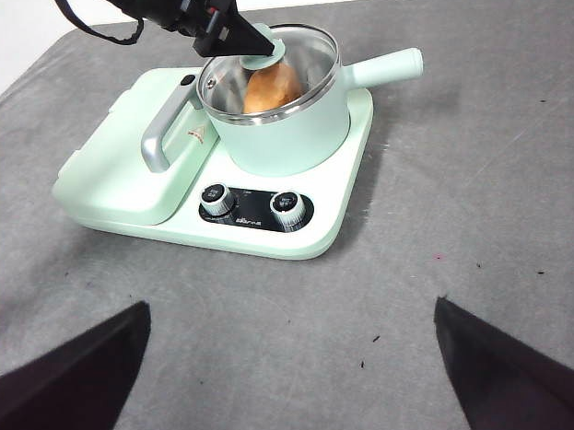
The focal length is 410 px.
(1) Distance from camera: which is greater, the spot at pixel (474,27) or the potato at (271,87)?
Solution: spot at pixel (474,27)
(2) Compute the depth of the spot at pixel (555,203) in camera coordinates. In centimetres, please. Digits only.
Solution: 42.2
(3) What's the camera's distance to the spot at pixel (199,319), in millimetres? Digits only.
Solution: 447
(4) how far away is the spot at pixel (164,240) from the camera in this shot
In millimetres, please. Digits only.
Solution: 489
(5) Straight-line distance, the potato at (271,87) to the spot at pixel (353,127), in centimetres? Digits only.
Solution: 11.3
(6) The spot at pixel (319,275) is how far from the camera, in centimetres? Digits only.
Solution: 44.1
